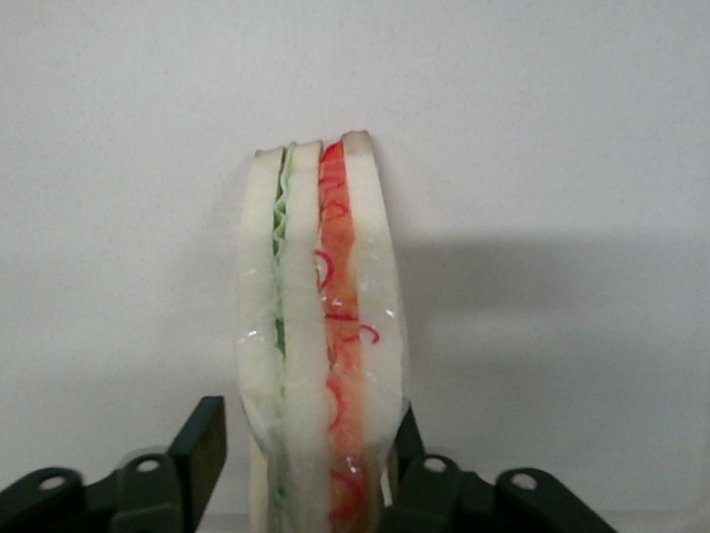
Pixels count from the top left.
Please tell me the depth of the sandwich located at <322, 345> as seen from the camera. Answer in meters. roughly 0.133 m
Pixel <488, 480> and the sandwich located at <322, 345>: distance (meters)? roughly 0.138 m
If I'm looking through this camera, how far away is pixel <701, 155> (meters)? roughly 0.195 m
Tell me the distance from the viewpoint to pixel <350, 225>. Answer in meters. roughly 0.144 m
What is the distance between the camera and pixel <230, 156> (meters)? roughly 0.198 m
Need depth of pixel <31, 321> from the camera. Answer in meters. roughly 0.214 m
